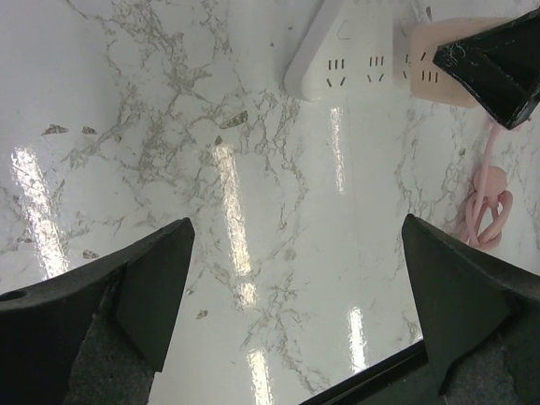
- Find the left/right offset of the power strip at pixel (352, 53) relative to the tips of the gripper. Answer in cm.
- Around 4.5 centimetres right.
